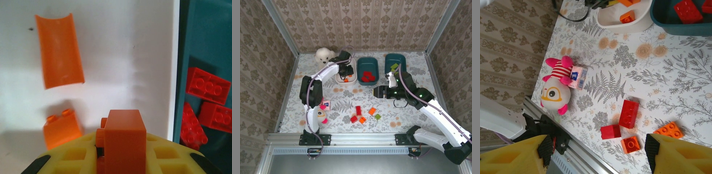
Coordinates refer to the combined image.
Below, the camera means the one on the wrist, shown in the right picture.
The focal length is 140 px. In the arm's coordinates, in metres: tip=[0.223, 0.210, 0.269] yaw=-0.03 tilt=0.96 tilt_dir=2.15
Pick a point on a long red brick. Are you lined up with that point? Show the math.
Long red brick: pixel (629, 113)
Spot straight below the gripper: (676, 132)
Offset right in the image ≈ -0.095 m
Offset up in the image ≈ 0.044 m
Image right, in the arm's axes = (cos(yaw), sin(yaw)) = (cos(-0.03), sin(-0.03)) = (1.000, -0.030)
Image up, in the arm's axes = (-sin(yaw), cos(yaw)) = (0.030, 1.000)
Move = offset right · image right + offset up · image up = -0.095 · (1.000, -0.030) + 0.044 · (0.030, 1.000) = (-0.094, 0.047) m
Target = tip + move = (0.223, 0.210) + (-0.094, 0.047) = (0.129, 0.257) m
Distance to move = √((-0.094)² + 0.047²) = 0.105 m
Lined up (within 0.02 m)? 0.105 ≥ 0.02, so no
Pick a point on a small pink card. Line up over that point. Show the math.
Small pink card: pixel (578, 76)
Spot straight below the gripper: (676, 132)
Offset right in the image ≈ -0.259 m
Offset up in the image ≈ 0.177 m
Image right, in the arm's axes = (cos(yaw), sin(yaw)) = (cos(-0.03), sin(-0.03)) = (1.000, -0.030)
Image up, in the arm's axes = (-sin(yaw), cos(yaw)) = (0.030, 1.000)
Move = offset right · image right + offset up · image up = -0.259 · (1.000, -0.030) + 0.177 · (0.030, 1.000) = (-0.254, 0.185) m
Target = tip + move = (0.223, 0.210) + (-0.254, 0.185) = (-0.031, 0.395) m
Distance to move = √((-0.254)² + 0.185²) = 0.314 m
Already lined up (within 0.02 m)? 0.314 ≥ 0.02, so no
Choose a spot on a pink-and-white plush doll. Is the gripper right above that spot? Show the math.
Pink-and-white plush doll: pixel (556, 90)
Spot straight below the gripper: (676, 132)
Offset right in the image ≈ -0.325 m
Offset up in the image ≈ 0.135 m
Image right, in the arm's axes = (cos(yaw), sin(yaw)) = (cos(-0.03), sin(-0.03)) = (1.000, -0.030)
Image up, in the arm's axes = (-sin(yaw), cos(yaw)) = (0.030, 1.000)
Move = offset right · image right + offset up · image up = -0.325 · (1.000, -0.030) + 0.135 · (0.030, 1.000) = (-0.321, 0.145) m
Target = tip + move = (0.223, 0.210) + (-0.321, 0.145) = (-0.098, 0.355) m
Distance to move = √((-0.321)² + 0.145²) = 0.352 m
Lined up (within 0.02 m)? 0.352 ≥ 0.02, so no
